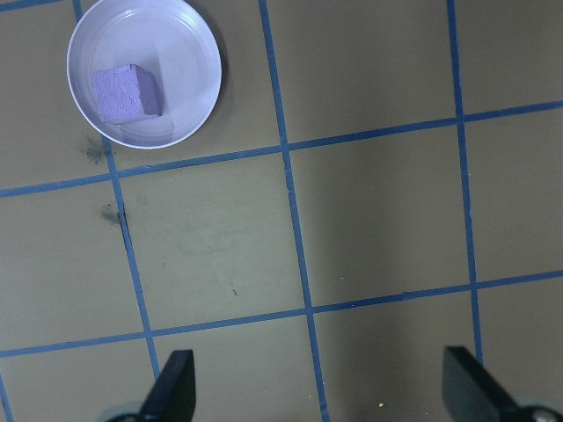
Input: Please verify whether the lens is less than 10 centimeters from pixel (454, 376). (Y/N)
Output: N
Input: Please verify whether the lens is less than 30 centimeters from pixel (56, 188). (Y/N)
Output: N
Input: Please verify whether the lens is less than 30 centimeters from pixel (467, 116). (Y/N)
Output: N
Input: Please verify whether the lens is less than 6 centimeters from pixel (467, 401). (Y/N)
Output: N
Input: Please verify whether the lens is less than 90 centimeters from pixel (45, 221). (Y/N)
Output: Y
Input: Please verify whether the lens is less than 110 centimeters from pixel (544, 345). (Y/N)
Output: Y
